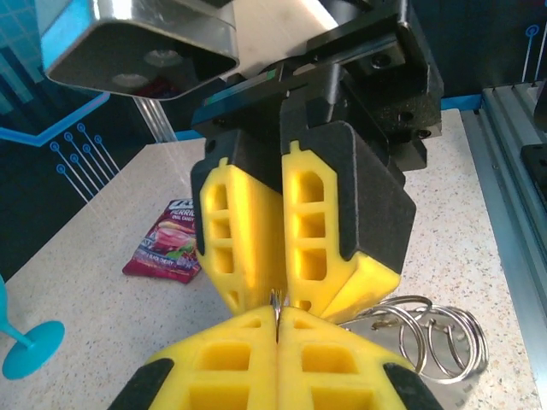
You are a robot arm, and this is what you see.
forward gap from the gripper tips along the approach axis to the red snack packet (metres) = 0.300
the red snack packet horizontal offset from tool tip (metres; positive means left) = 0.152
